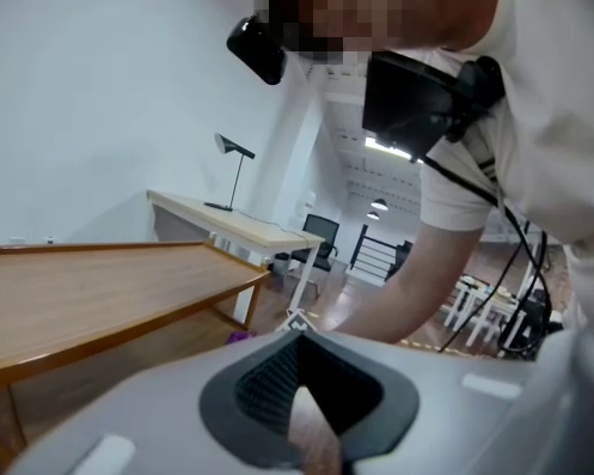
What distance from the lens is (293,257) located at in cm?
192.5

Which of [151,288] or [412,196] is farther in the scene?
[412,196]

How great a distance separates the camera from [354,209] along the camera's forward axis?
4.91m

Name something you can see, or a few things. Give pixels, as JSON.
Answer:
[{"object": "white table", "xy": [230, 220]}, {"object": "shelf", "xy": [81, 286]}, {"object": "office chair", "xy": [319, 232]}]

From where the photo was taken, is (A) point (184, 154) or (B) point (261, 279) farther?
(A) point (184, 154)

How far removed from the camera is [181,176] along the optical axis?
1.08 meters

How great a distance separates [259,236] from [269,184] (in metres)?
1.42

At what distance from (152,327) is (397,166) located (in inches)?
179.75

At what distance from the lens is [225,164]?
4.587ft

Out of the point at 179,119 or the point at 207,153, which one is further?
the point at 207,153

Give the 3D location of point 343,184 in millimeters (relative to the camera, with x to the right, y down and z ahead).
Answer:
(1295, -1460, 4870)

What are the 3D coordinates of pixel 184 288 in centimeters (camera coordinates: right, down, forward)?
(-20.9, 9.6, 29.3)

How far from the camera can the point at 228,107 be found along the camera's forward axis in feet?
3.89

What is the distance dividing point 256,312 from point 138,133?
143.1 cm

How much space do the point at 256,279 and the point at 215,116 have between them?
1.32 metres

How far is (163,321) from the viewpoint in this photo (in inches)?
7.76

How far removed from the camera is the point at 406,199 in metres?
4.27

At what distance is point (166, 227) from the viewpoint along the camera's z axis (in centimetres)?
109.7
